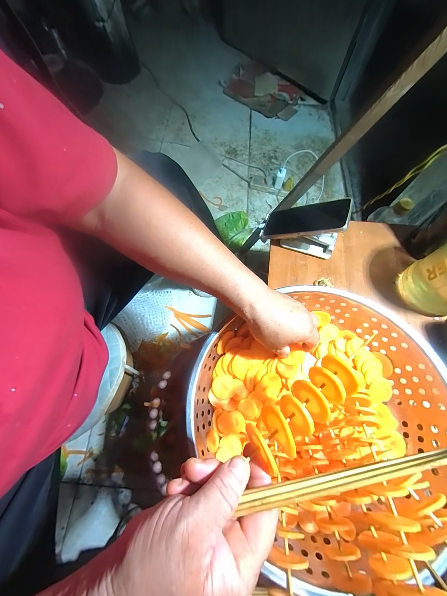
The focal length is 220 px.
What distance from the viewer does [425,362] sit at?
300 millimetres

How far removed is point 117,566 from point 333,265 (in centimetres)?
49.6

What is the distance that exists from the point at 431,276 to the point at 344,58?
4.215 ft

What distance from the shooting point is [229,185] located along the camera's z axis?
88.8 cm

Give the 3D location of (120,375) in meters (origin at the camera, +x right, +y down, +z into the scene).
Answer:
(-0.207, 0.154, 0.435)

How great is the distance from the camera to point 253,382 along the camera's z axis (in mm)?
334

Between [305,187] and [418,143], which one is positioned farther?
[418,143]

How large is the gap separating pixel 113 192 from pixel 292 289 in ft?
0.863

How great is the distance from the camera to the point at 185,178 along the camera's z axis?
334 millimetres

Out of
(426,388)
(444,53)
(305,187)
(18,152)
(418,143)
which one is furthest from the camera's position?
(418,143)

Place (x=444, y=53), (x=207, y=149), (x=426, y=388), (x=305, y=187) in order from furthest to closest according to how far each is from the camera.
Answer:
(x=207, y=149) → (x=305, y=187) → (x=426, y=388) → (x=444, y=53)

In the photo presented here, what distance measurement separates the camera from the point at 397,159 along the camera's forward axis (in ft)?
2.530

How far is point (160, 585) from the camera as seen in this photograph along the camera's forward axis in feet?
0.386

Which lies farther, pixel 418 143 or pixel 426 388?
pixel 418 143

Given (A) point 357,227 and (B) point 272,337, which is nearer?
(B) point 272,337

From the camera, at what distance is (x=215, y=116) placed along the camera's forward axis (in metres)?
1.038

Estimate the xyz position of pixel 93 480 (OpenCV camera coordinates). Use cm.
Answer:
(-33.2, 46.6, 55.7)

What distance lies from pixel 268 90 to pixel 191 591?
1.549m

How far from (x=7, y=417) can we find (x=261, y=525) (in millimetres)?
196

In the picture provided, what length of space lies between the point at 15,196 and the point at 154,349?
1.804 ft

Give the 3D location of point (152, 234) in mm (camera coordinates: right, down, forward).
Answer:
(-74, -66, 225)

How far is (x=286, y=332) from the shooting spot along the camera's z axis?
0.265 metres

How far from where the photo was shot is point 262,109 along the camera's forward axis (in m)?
1.051
